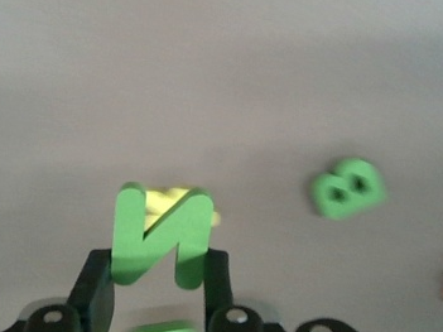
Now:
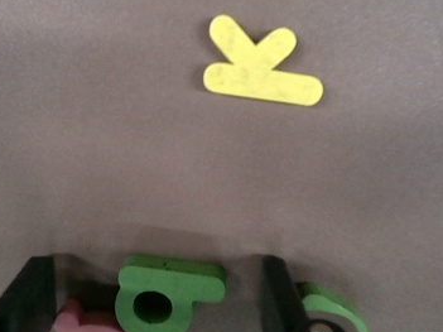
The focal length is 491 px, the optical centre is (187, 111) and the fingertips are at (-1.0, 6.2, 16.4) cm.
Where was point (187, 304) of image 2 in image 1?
out of view
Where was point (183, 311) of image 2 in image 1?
out of view
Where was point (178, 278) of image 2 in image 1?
out of view
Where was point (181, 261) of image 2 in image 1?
[165, 325]
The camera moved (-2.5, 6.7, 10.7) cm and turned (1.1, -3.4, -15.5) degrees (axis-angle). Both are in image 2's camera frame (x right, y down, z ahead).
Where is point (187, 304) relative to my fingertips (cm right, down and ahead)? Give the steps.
In image 1: out of view, so can't triangulate
Depth by eye ≈ 14.6 cm
Right of the camera = (x - centre x) * depth / focal length = (187 - 187) * 14.6 / 491 = 0.0 cm
Down from the camera = (y - centre y) * depth / focal length = (304 - 111) * 14.6 / 491 = 5.7 cm
Offset = (right, down, depth) - fingertips = (0.0, 5.7, 14.6) - (-1.0, 6.2, 16.4) = (1.0, -0.5, -1.8) cm
Between the fingers? yes
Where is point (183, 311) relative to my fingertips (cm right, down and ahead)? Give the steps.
In image 1: out of view, so can't triangulate
Depth by eye ≈ 14.7 cm
Right of the camera = (x - centre x) * depth / focal length = (183 - 187) * 14.7 / 491 = -0.1 cm
Down from the camera = (y - centre y) * depth / focal length = (311 - 111) * 14.7 / 491 = 6.0 cm
Offset = (right, down, depth) - fingertips = (-0.1, 6.0, 14.7) - (-1.0, 6.2, 16.4) = (0.9, -0.2, -1.7) cm
Between the fingers? yes
